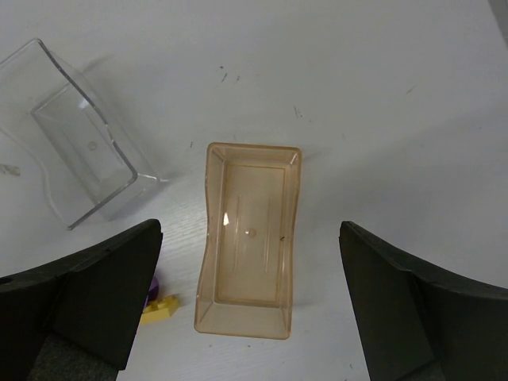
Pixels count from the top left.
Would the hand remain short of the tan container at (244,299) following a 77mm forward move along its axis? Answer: No
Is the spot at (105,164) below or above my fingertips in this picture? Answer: Above
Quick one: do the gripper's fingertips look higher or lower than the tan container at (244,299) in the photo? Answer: Higher
